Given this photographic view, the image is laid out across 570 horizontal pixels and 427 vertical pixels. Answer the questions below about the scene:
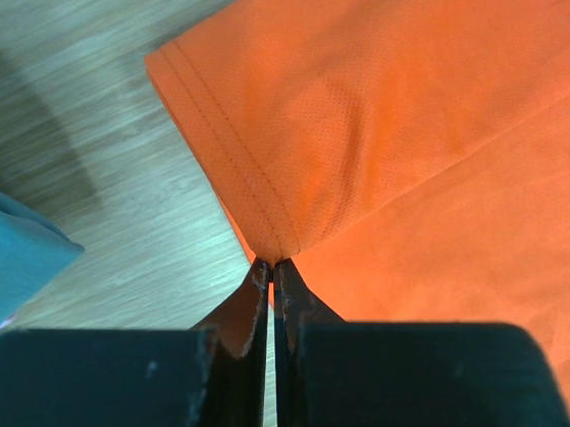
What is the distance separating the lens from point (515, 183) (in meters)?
0.21

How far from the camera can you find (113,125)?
187 mm

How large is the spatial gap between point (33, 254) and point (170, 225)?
0.214 feet

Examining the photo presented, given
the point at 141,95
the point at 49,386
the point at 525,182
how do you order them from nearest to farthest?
the point at 49,386 → the point at 141,95 → the point at 525,182

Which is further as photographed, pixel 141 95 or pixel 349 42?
pixel 141 95

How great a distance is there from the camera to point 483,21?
0.17 meters

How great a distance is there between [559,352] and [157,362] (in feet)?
1.00

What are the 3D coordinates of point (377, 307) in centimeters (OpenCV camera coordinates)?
(5.3, 5.4, 23.0)

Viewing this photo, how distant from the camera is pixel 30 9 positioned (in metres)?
0.17

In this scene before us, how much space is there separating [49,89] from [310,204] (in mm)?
129

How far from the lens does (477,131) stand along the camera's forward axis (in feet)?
0.60

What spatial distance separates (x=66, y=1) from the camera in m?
0.17

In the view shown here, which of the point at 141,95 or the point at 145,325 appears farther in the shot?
the point at 145,325

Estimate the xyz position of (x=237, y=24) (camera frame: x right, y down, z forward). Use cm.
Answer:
(-1.9, -7.4, 15.5)

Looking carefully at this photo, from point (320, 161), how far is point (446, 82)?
0.229 feet

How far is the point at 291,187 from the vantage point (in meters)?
0.15

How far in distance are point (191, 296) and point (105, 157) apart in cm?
8.9

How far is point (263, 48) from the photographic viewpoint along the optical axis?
0.15m

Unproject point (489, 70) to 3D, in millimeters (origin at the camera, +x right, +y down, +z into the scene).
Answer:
(90, -63, 175)

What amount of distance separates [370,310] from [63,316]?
17.6 cm

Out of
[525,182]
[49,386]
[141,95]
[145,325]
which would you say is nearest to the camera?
[49,386]

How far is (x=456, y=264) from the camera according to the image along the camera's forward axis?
0.23 metres
